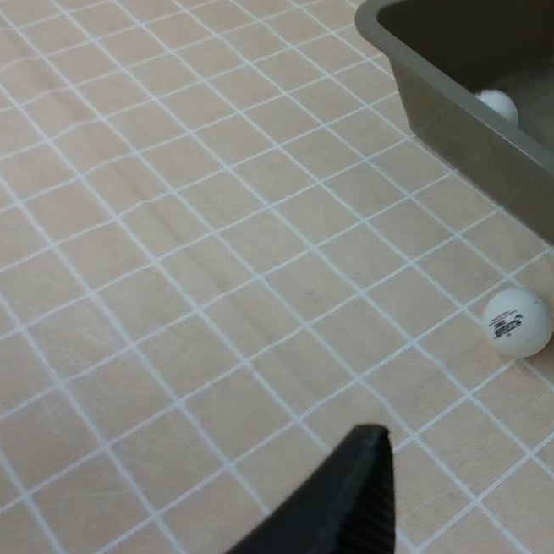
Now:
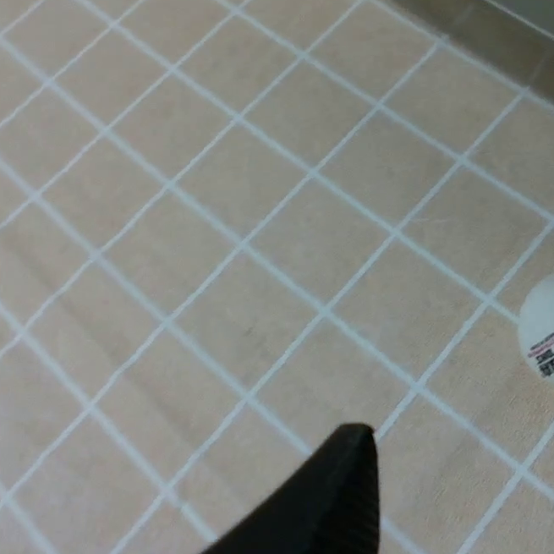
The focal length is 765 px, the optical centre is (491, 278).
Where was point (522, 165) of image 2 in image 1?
[493, 246]
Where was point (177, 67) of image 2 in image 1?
[281, 145]
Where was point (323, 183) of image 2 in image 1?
[369, 228]
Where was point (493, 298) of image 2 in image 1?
[466, 308]
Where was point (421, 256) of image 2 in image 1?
[425, 278]
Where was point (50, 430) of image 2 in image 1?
[167, 319]
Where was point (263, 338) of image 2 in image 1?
[319, 298]
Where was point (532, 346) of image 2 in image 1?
[492, 318]
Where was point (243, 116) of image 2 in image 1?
[322, 182]
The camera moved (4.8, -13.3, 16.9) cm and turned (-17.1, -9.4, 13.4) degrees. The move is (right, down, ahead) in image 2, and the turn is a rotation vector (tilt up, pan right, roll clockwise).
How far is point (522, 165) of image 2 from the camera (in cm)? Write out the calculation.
Match in image 1: (493, 246)
Lens distortion: small
Without the rotation = (493, 246) rotated by (17.1, 9.4, -13.4) degrees = (587, -8)
Disparity in y = -8 - 165 = -173 px
Pixels from centre = -8 - 278 = -286 px
Depth = (focal length * move down - pixels from centre * move ahead) / disparity = (765 * (-13.3) - (-286) * 16.9) / (-173) = (-10174.5 - (-4833.4)) / (-173) = -5341.1 / (-173) = 30.9 cm
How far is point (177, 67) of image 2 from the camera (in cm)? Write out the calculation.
Match in image 1: (281, 145)
Lens distortion: small
Without the rotation = (281, 145) rotated by (17.1, 9.4, -13.4) degrees = (344, -56)
Disparity in x = 344 - 177 = 167 px
Pixels from centre = 344 - 491 = -147 px
Depth = (focal length * move right - pixels from centre * move ahead) / disparity = (765 * 4.8 - (-147) * 16.9) / 167 = (3672 - (-2484.3)) / 167 = 6156.3 / 167 = 36.9 cm
